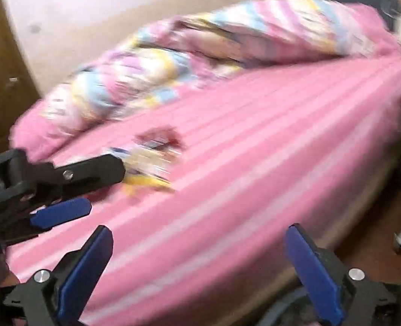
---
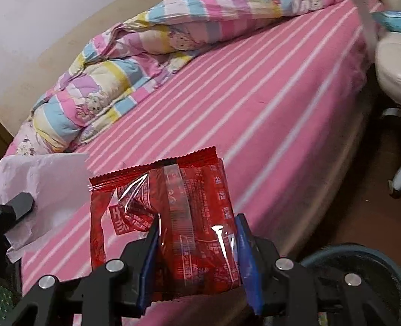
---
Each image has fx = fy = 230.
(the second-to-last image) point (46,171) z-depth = 9.6 centimeters
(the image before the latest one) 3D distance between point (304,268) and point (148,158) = 37.2 centimeters
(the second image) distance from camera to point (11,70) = 126.2 centimeters
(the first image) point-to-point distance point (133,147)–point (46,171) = 35.6 centimeters
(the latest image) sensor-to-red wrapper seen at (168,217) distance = 11.8 centimeters
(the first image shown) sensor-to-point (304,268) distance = 9.2 centimeters
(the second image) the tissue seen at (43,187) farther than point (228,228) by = 2.2 centimeters
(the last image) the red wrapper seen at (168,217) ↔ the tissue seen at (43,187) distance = 9.7 centimeters
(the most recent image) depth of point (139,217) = 12.3 centimeters
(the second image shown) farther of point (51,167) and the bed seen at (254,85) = the bed seen at (254,85)
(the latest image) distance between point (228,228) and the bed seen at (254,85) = 43.6 centimeters
